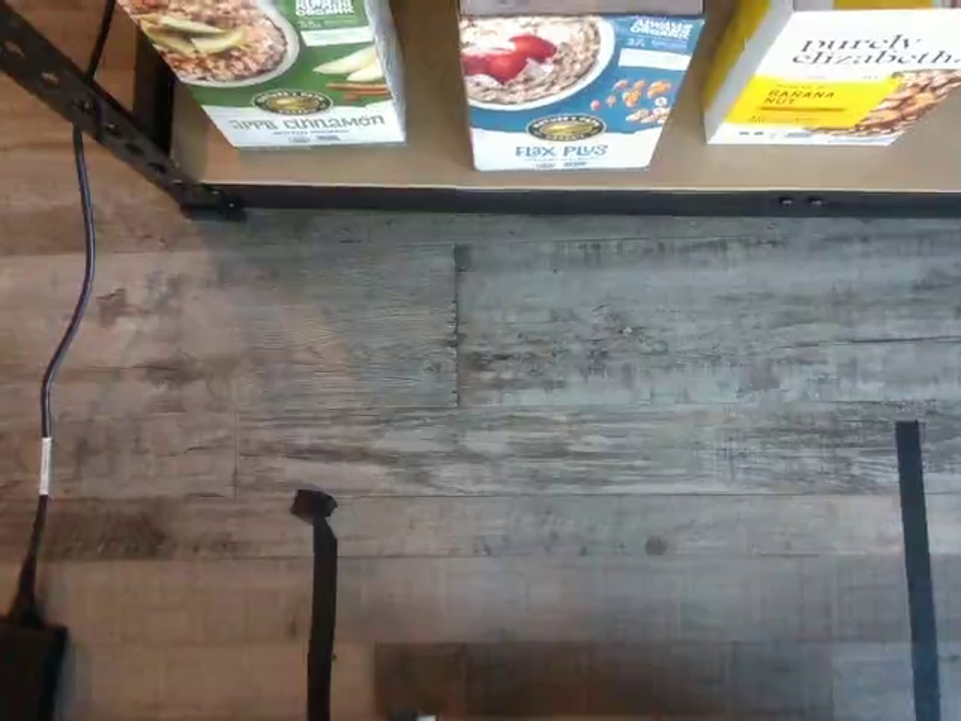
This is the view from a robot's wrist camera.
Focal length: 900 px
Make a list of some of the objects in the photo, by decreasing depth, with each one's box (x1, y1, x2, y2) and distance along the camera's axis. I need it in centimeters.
black power adapter: [0, 496, 68, 721]; 70.0 cm
black metal shelf: [0, 0, 961, 218]; 56.0 cm
green oatmeal box: [120, 0, 405, 147]; 53.4 cm
blue oatmeal box: [461, 15, 704, 170]; 52.7 cm
yellow and white box: [704, 0, 961, 146]; 52.4 cm

